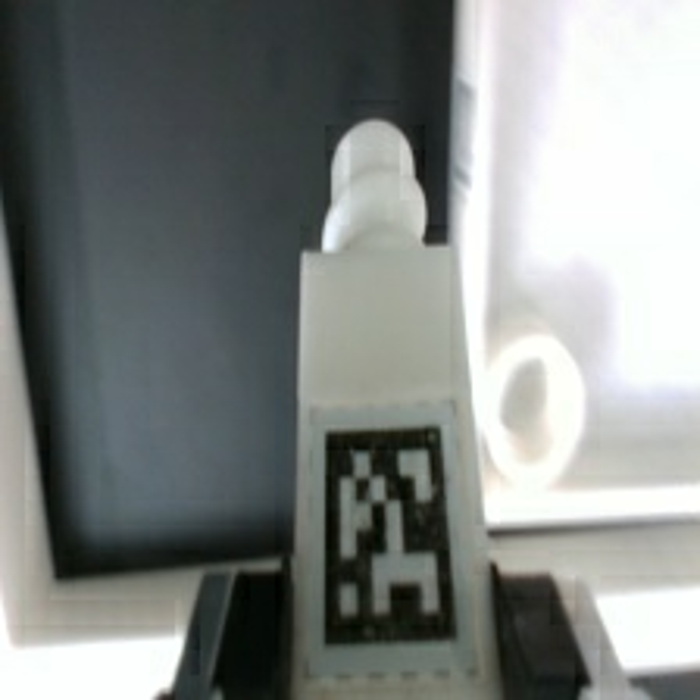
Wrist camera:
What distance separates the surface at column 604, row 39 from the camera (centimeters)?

~18.0 centimeters.

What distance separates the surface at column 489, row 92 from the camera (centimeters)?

~18.5 centimeters.

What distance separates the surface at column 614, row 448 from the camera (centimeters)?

~20.5 centimeters.

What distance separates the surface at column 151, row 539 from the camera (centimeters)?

~22.3 centimeters.

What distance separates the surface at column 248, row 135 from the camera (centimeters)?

~19.4 centimeters.

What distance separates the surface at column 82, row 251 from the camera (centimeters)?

~20.3 centimeters.

